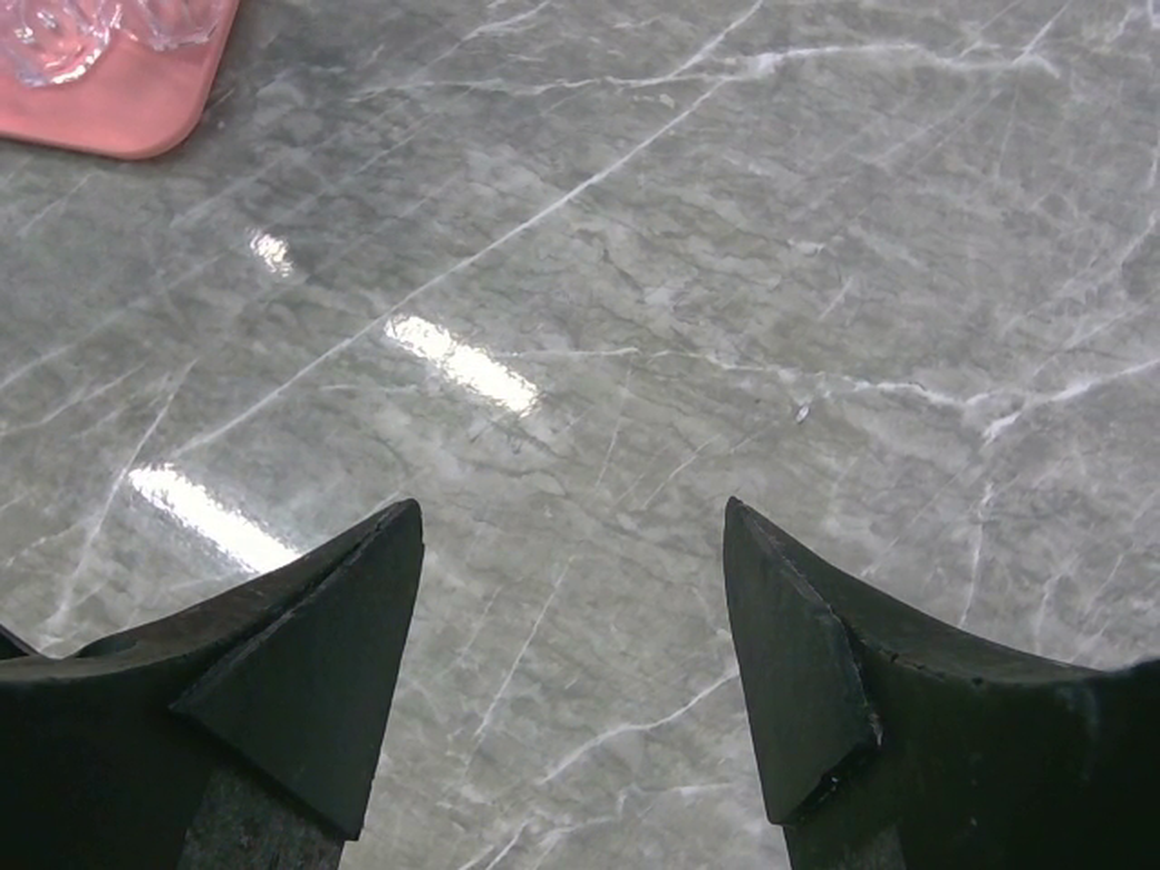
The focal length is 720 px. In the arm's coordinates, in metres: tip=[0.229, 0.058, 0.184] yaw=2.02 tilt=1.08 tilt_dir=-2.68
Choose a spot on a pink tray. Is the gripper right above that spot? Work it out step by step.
Pink tray: pixel (138, 100)
Where the gripper would land: (596, 551)
Offset right in the picture ~ -0.238 m
Offset up in the picture ~ 0.229 m
Picture right, in the arm's axes = (cos(yaw), sin(yaw)) = (cos(2.02), sin(2.02)) = (-0.434, 0.901)
Picture up, in the arm's axes = (-sin(yaw), cos(yaw)) = (-0.901, -0.434)
Move = offset right * picture right + offset up * picture up = -0.238 * (-0.434, 0.901) + 0.229 * (-0.901, -0.434) = (-0.103, -0.314) m
Target = tip + move = (0.229, 0.058) + (-0.103, -0.314) = (0.126, -0.256) m
Length of the move = sqrt((-0.103)**2 + (-0.314)**2) = 0.330 m
Lined up (within 0.02 m)? 0.330 >= 0.02, so no
